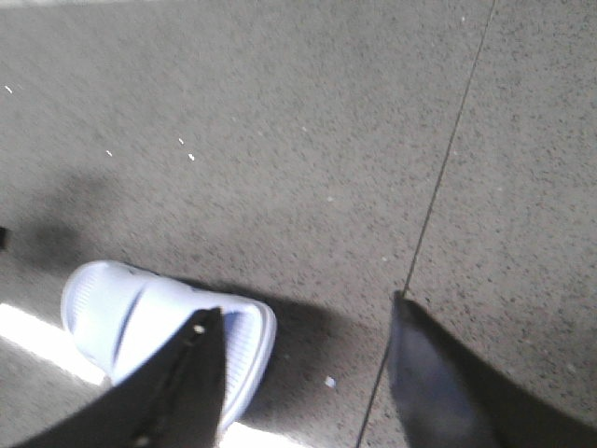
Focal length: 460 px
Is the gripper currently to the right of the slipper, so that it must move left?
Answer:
yes
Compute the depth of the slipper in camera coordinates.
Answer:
0.391 m
